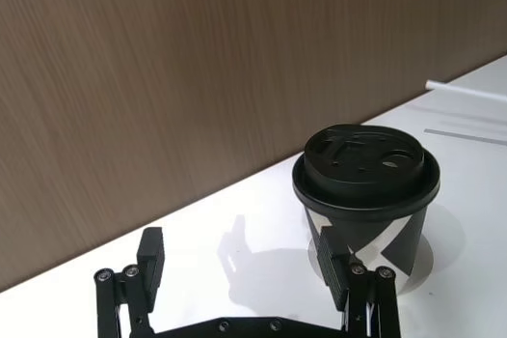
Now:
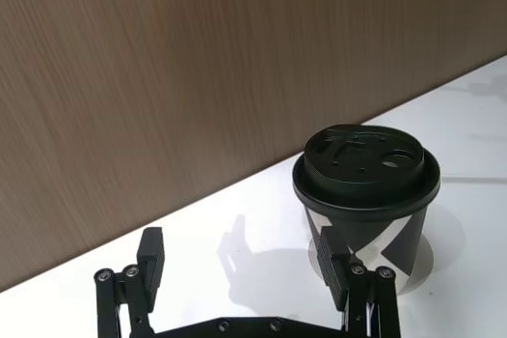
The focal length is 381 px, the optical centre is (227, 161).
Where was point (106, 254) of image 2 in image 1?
[106, 254]
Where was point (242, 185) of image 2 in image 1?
[242, 185]
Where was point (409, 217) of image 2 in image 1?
[409, 217]
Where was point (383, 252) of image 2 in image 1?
[383, 252]
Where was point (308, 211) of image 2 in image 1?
[308, 210]
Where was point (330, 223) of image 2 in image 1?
[329, 223]
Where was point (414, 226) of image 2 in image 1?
[414, 226]
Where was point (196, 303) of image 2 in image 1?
[195, 303]
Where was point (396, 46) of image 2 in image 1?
[397, 46]
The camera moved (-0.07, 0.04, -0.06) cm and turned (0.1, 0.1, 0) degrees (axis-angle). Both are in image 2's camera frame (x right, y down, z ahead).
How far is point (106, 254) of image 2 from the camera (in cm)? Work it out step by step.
Match in image 1: (106, 254)
Lens distortion: small
Without the rotation = (106, 254) rotated by (-0.1, -0.1, 0) degrees = (105, 255)
Shift in x = 105 - 106 = -1 px, too small to triangulate
Estimated depth: about 36.4 cm
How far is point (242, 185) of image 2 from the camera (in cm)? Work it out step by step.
Match in image 1: (242, 185)
Lens distortion: small
Without the rotation = (242, 185) rotated by (-0.1, -0.1, 0) degrees = (241, 186)
Shift in x = 241 - 242 = -1 px, too small to triangulate
Estimated depth: about 42.0 cm
